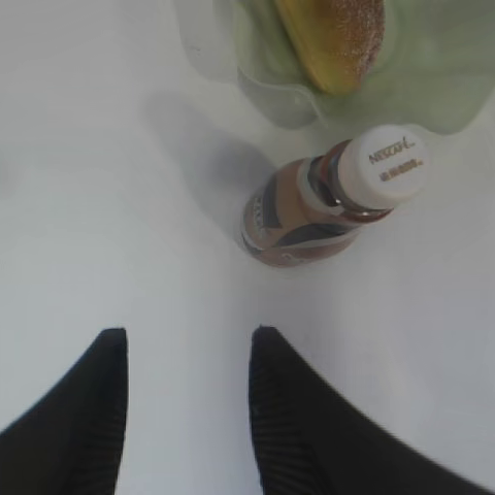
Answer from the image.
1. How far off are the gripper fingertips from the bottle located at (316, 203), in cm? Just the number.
14
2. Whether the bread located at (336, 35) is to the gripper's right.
yep
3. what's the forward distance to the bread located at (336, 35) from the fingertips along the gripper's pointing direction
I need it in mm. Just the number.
247
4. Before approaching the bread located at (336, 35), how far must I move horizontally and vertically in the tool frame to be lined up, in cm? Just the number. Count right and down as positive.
[10, -7]
